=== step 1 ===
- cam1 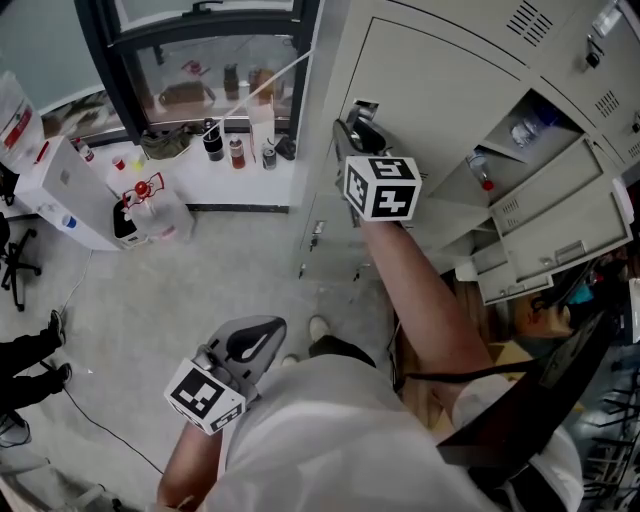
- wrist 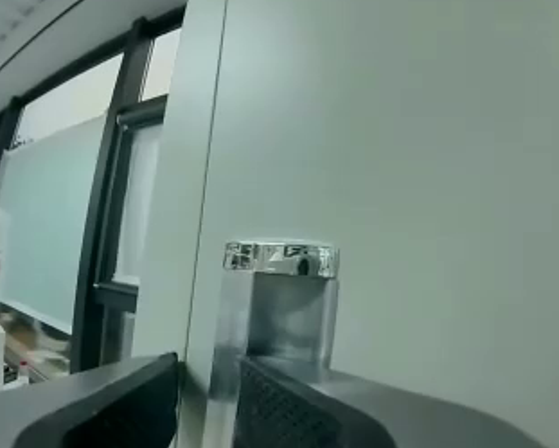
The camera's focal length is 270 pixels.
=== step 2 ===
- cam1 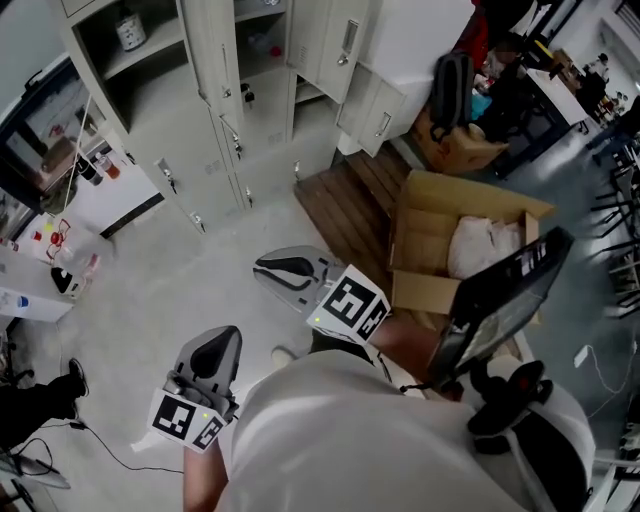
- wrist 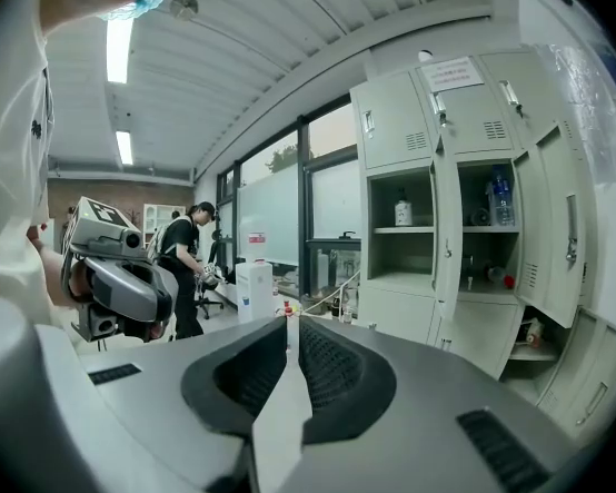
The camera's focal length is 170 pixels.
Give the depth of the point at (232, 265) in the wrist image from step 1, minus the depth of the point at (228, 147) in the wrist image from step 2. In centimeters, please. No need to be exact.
-222 centimetres
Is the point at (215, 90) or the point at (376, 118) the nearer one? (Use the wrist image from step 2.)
the point at (376, 118)
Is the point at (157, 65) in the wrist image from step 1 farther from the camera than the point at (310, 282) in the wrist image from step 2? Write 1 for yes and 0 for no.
0
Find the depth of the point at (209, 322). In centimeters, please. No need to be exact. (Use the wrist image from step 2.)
195 centimetres
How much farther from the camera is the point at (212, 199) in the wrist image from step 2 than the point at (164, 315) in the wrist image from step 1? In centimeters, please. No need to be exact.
326 centimetres
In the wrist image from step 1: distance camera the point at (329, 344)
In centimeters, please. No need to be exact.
11 centimetres
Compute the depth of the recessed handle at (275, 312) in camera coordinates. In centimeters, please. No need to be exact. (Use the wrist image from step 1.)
11 centimetres
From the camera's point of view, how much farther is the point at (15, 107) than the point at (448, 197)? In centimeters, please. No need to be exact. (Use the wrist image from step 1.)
154 centimetres
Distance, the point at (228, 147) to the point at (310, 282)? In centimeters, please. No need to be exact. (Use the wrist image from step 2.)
248 centimetres
